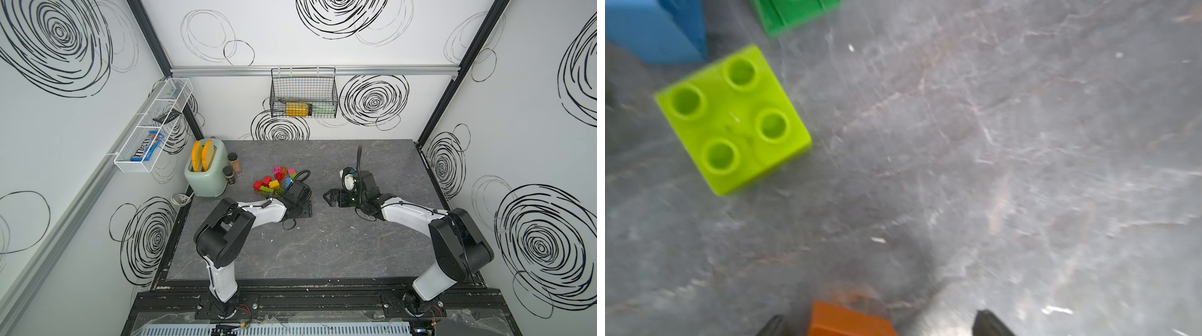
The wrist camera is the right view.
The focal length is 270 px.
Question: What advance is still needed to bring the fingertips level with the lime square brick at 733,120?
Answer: The forward offset of the lime square brick at 733,120 from the gripper's fingertips along the approach axis is 0.6 in.

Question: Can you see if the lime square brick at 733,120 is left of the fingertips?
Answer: yes

